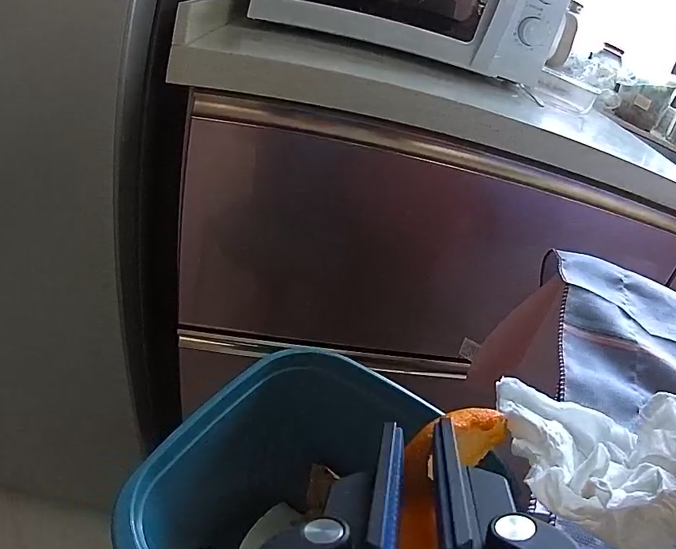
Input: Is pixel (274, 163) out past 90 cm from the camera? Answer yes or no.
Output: No.
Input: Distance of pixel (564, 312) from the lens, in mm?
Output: Around 326 mm.
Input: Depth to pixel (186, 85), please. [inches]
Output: Its depth is about 19.0 in.
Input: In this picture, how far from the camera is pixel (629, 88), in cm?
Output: Roughly 93.1 cm from the viewpoint.
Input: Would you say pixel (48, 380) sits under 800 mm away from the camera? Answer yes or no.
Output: Yes.
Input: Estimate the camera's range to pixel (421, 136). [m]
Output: It's about 0.505 m away.
